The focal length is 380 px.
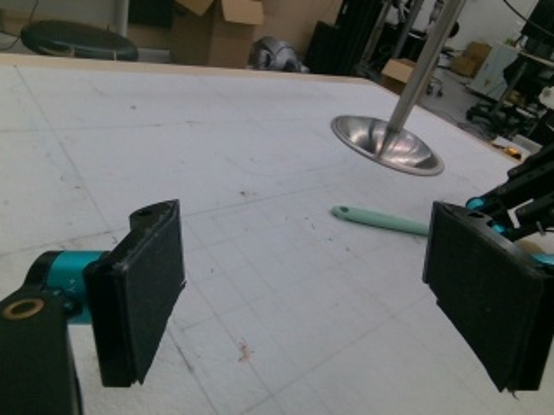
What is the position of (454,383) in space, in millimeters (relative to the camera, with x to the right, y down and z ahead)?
(96, 95, 204)

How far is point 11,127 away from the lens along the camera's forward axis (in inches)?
10.77

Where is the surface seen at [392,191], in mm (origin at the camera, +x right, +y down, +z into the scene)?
(113, -16, 373)

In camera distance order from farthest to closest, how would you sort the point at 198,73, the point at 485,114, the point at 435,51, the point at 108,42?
the point at 485,114 → the point at 108,42 → the point at 198,73 → the point at 435,51

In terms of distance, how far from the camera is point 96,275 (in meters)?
0.066

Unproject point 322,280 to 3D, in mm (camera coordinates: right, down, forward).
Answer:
(29, 46, 238)

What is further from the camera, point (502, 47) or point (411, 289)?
point (502, 47)

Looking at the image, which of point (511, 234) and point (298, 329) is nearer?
point (298, 329)

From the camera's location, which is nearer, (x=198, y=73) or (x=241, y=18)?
(x=198, y=73)

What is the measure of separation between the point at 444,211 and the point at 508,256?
0.083 feet

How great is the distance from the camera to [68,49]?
39.67 inches

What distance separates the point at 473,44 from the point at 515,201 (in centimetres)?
433.7

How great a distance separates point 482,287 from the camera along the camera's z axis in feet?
0.264

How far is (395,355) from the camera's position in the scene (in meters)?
0.206

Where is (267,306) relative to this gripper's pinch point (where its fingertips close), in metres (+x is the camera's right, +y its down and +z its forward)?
(-0.012, 0.048, 0.095)

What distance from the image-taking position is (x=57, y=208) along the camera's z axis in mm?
222

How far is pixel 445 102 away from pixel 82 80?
3806mm

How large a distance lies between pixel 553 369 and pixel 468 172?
29.7cm

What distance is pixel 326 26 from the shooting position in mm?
3068

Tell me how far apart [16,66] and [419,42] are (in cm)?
377.7

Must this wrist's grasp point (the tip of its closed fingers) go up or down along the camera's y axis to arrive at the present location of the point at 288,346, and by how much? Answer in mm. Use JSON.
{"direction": "down", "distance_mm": 63}

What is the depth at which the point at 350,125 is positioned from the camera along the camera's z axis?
0.476m

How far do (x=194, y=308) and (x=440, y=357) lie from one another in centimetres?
14.2

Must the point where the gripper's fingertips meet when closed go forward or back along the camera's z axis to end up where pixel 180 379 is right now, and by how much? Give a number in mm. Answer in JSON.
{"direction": "forward", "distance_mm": 48}

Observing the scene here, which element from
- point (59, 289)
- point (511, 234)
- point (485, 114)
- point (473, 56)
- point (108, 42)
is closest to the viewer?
point (59, 289)

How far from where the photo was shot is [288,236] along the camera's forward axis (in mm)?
265

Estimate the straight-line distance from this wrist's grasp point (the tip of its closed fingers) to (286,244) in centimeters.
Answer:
14.4
